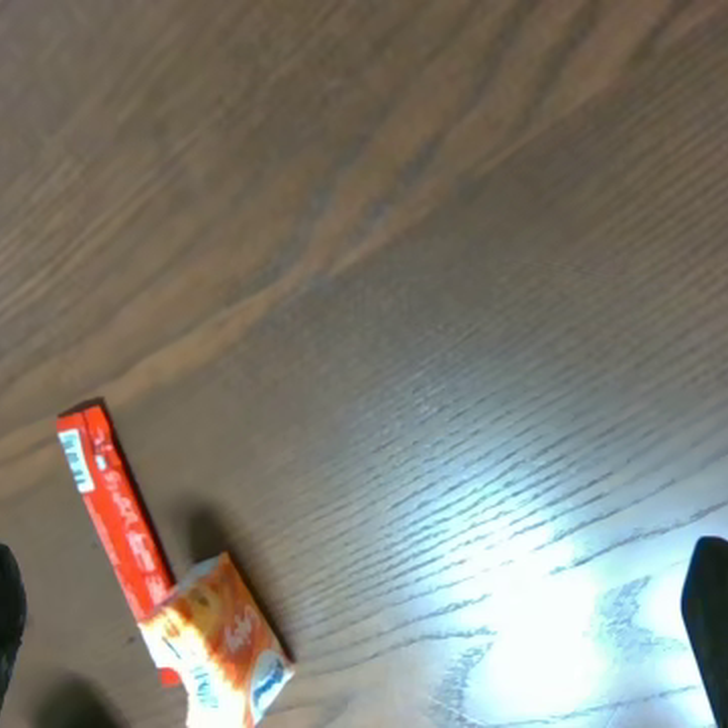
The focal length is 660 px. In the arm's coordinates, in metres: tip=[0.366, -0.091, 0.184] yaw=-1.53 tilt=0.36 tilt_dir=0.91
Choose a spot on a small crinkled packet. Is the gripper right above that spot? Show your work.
Small crinkled packet: at (211, 638)
Spot straight below the gripper: (472, 357)
Gap right in the picture ≈ -0.107 m
Gap up in the picture ≈ -0.129 m
Picture right, in the arm's axes = (cos(yaw), sin(yaw)) = (cos(-1.53), sin(-1.53)) = (0.041, -0.999)
Picture up, in the arm's axes = (-sin(yaw), cos(yaw)) = (0.999, 0.041)
Move = gap right × picture right + gap up × picture up = -0.107 × (0.041, -0.999) + (-0.129) × (0.999, 0.041) = (-0.133, 0.102) m
Target = tip + move = (0.366, -0.091) + (-0.133, 0.102) = (0.233, 0.011) m
Length of the move = √((-0.133)² + 0.102²) = 0.168 m
Lined up (within 0.02 m)? 0.168 ≥ 0.02, so no
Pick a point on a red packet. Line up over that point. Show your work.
Red packet: at (102, 476)
Spot straight below the gripper: (472, 357)
Gap right in the picture ≈ -0.184 m
Gap up in the picture ≈ -0.073 m
Picture right, in the arm's axes = (cos(yaw), sin(yaw)) = (cos(-1.53), sin(-1.53)) = (0.041, -0.999)
Picture up, in the arm's axes = (-sin(yaw), cos(yaw)) = (0.999, 0.041)
Move = gap right × picture right + gap up × picture up = -0.184 × (0.041, -0.999) + (-0.073) × (0.999, 0.041) = (-0.080, 0.181) m
Target = tip + move = (0.366, -0.091) + (-0.080, 0.181) = (0.286, 0.090) m
Length of the move = √((-0.080)² + 0.181²) = 0.198 m
Lined up before the move (within 0.02 m)? 0.198 ≥ 0.02, so no
